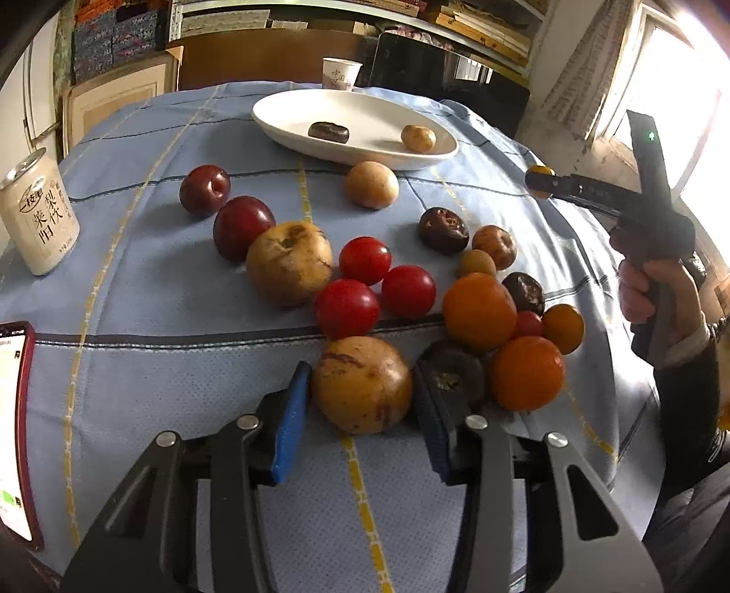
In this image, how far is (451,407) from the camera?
0.09 metres

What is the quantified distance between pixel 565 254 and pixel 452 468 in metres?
0.32

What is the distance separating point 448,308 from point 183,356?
146 mm

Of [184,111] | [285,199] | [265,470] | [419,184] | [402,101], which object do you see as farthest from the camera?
[402,101]

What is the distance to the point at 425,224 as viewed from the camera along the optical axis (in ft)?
0.67

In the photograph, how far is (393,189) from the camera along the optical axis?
21.4 cm

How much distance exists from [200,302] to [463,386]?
0.15 meters

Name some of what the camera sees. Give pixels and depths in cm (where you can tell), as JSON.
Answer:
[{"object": "phone", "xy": [14, 424]}, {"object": "large brown fruit", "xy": [363, 386], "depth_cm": 10.3}, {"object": "drink can", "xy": [39, 215]}]

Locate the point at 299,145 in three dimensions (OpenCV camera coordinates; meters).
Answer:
(-0.056, -0.141, 0.224)

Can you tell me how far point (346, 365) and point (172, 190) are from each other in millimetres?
218

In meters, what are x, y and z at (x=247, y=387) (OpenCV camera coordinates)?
(-0.054, 0.042, 0.122)

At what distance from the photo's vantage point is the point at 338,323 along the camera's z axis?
0.13m

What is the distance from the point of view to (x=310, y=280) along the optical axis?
136 mm

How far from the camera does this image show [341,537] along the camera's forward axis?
86mm

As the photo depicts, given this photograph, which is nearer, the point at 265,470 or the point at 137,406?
the point at 265,470

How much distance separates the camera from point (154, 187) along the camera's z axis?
0.19 meters

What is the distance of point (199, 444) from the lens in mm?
69
